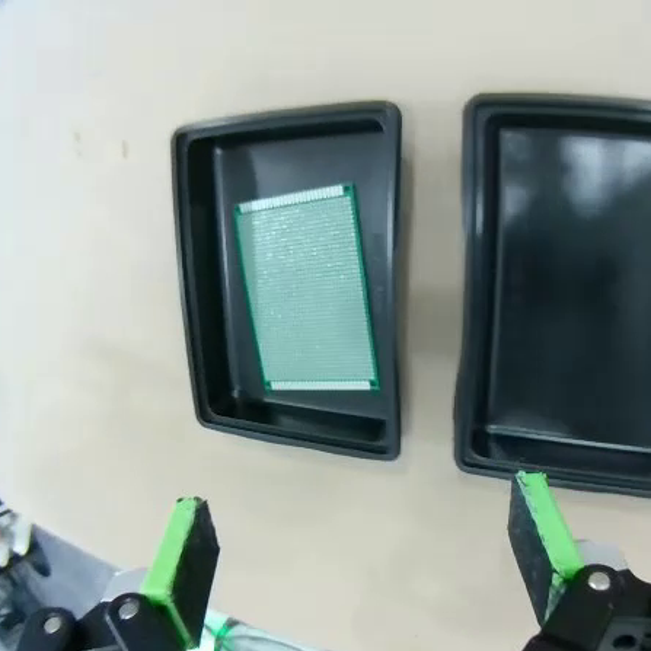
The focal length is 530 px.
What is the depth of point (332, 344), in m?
0.31
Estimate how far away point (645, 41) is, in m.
0.20
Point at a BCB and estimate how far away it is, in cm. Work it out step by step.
Position in the image: (306, 286)
Edge pixels: (293, 192), (319, 390)
Size in pixels = √((319 − 293)² + (390 − 192)²) = 200 px
Physical size ≈ 12.1 cm
Distance from the camera = focal length × physical size ÷ size in pixels = 530 × 12.1 ÷ 200 = 32.1 cm
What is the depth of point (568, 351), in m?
0.27
